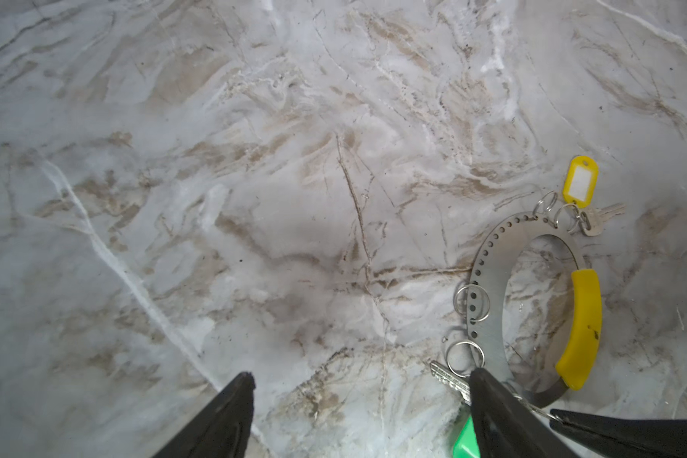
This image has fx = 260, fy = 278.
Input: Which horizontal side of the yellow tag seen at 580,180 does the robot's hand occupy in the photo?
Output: Left.
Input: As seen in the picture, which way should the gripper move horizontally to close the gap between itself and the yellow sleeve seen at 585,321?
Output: Right.
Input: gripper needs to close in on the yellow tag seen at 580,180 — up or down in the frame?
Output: Up.
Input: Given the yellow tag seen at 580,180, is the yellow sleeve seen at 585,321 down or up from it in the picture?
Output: Down.
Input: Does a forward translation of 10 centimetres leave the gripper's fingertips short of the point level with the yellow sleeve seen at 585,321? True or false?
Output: False.
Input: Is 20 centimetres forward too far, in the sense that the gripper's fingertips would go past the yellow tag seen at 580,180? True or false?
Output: True.
